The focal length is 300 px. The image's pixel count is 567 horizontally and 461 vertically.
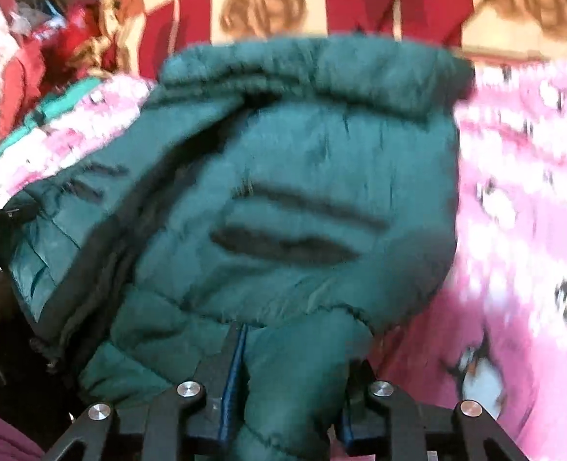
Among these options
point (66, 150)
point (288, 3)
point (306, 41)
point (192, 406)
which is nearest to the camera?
point (192, 406)

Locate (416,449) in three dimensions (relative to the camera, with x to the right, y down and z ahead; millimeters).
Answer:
(30, 48, 49)

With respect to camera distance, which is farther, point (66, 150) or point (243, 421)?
point (66, 150)

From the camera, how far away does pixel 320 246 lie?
0.563ft

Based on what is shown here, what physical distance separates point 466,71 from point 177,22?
64.5cm

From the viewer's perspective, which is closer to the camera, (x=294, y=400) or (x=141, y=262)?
(x=294, y=400)

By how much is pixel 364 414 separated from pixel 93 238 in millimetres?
227

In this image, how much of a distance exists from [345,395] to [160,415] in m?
0.051

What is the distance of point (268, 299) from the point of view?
0.152 metres

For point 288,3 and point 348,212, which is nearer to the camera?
point 348,212

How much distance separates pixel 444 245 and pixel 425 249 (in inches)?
0.69

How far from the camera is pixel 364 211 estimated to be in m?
0.183

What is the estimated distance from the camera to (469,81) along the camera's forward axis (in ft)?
0.960

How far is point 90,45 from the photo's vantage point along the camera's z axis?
646mm

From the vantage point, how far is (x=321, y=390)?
74mm

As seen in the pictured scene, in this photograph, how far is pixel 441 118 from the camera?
0.238 metres

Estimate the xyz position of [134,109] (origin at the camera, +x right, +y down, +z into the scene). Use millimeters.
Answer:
(-307, -259, 537)

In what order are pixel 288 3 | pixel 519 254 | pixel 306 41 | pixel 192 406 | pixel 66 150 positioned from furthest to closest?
pixel 66 150 > pixel 288 3 > pixel 306 41 > pixel 519 254 > pixel 192 406

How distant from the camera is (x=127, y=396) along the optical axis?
140mm

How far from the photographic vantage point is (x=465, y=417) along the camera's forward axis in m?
0.057

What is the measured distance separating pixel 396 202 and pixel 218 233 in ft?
0.385

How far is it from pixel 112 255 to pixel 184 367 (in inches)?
4.47

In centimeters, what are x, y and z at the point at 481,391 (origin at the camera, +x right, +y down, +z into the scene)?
(11.0, 8.5, 12.1)
